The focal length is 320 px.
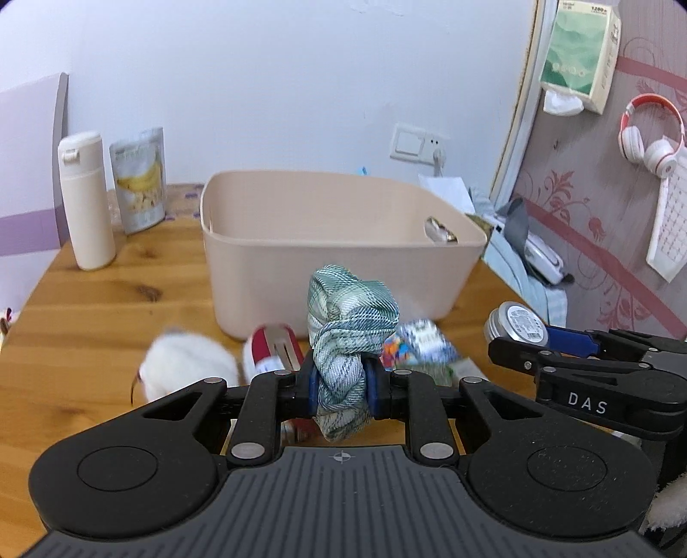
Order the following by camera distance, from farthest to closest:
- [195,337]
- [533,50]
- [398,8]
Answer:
1. [533,50]
2. [398,8]
3. [195,337]

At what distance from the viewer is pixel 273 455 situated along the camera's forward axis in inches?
2.39

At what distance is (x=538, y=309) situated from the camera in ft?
2.03

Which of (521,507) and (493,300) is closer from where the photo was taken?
(521,507)

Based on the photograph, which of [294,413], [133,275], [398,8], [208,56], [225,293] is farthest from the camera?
[398,8]

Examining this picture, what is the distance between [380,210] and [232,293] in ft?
0.95

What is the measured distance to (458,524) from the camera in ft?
0.13

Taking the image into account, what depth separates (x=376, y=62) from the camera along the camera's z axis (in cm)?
61.4

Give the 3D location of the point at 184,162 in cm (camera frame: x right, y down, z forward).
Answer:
(-35.0, -26.5, 61.6)

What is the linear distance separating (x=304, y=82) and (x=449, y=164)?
0.47m

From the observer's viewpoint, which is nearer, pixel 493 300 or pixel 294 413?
pixel 294 413

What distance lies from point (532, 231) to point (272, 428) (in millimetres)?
975

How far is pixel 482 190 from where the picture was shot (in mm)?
931

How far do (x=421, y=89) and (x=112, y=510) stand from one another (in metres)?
0.87

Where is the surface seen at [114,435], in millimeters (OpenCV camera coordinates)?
(-54, 36, 55)

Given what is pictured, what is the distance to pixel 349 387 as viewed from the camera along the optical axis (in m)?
0.12

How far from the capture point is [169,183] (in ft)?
2.06

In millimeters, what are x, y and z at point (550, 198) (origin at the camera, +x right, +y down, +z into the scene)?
(596, -239, 754)

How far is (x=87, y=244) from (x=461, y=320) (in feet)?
1.67

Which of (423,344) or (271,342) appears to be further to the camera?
(423,344)

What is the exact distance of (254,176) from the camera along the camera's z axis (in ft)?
1.28

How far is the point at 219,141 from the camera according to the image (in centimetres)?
62.0

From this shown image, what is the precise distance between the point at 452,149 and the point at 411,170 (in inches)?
5.69
